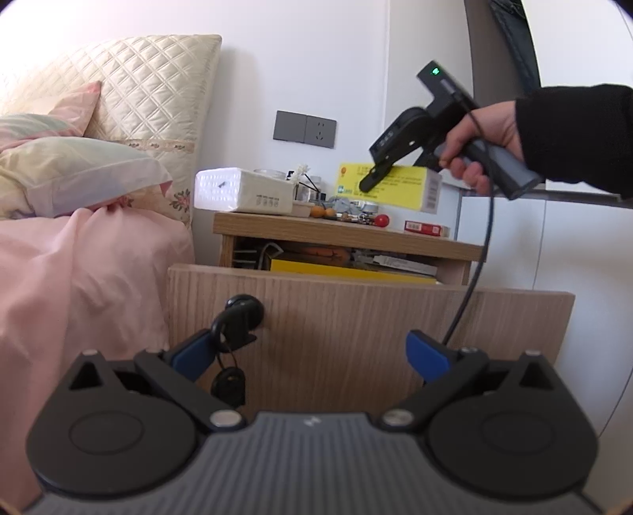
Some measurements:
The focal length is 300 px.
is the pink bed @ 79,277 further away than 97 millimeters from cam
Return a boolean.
true
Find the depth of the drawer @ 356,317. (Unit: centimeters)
Roughly 18.3 centimeters.
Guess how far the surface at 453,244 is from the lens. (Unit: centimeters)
The camera is 38.8 centimeters from the surface at 453,244.
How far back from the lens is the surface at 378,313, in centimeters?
Roughly 18.6 centimeters from the viewpoint.
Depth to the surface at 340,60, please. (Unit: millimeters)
Roughly 729 millimeters from the viewpoint.
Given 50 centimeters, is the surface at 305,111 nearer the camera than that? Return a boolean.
false
